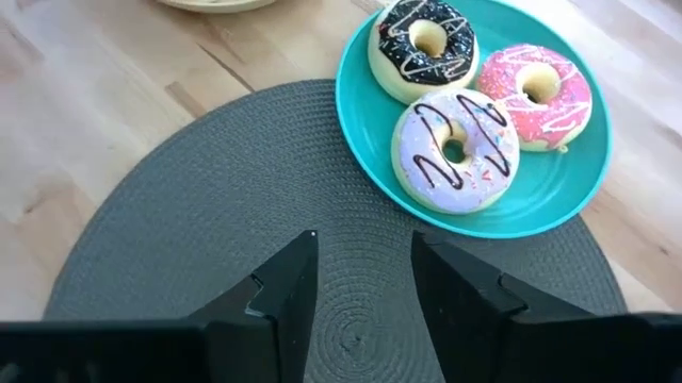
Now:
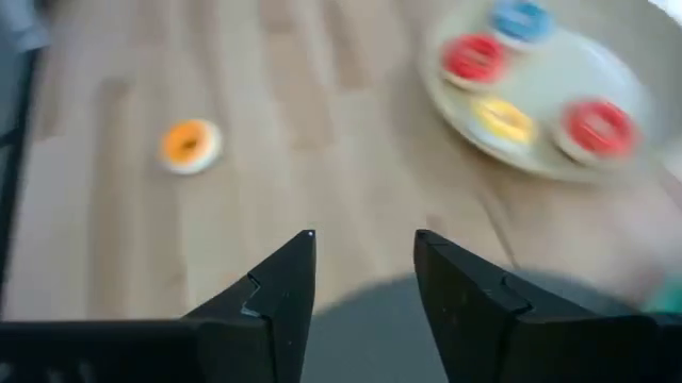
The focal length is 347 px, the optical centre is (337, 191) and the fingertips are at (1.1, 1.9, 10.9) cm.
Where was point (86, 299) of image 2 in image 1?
out of view
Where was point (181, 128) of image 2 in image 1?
out of view
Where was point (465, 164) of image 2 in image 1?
[179, 30]
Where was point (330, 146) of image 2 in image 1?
[38, 63]
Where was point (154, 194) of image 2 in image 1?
out of view
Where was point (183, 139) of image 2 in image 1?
out of view
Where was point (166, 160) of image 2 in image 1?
out of view
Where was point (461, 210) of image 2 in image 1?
[193, 67]
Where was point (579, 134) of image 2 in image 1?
out of view
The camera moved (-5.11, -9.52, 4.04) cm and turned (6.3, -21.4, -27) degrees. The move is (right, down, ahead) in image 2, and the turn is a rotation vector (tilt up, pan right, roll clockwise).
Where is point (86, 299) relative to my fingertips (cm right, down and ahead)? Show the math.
Same point in image 1: out of view, so can't triangulate
Depth by eye ≈ 25.3 cm
Right of the camera ≈ -18.5 cm
Down from the camera ≈ 8.0 cm
Offset = (right, down, depth) - fingertips = (-18.5, 8.0, 25.3) - (1.1, 1.9, 10.9) = (-19.6, 6.1, 14.4) cm
Between the fingers? no
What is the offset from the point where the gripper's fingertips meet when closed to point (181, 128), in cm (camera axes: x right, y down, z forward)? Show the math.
Same point in image 1: out of view, so can't triangulate
Depth by eye ≈ 28.5 cm
Right of the camera = (x - centre x) * depth / focal length = (181 - 337) * 28.5 / 347 = -12.8 cm
Down from the camera = (y - centre y) * depth / focal length = (128 - 191) * 28.5 / 347 = -5.2 cm
Offset = (right, down, depth) - fingertips = (-12.8, -5.2, 28.5) - (1.1, 1.9, 10.9) = (-13.9, -7.1, 17.6) cm
Between the fingers? no
